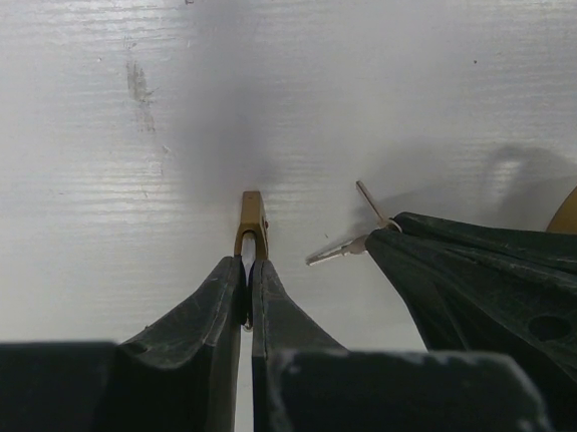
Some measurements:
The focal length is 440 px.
**Question:** What is the direct line distance between the spot at (377, 246) and the spot at (399, 34) (inches)? Digits only.
**Answer:** 3.1

**Question:** What is the direct line distance between the spot at (426, 83) and the spot at (187, 222) (inches)? Digits only.
**Answer:** 4.4

**Question:** What is the direct line distance between the spot at (277, 47) and the spot at (227, 261) (inches)? Digits only.
**Answer:** 3.2

**Question:** How much distance separates the camera from the spot at (100, 103) (inches)? Digits only.
**Answer:** 6.2

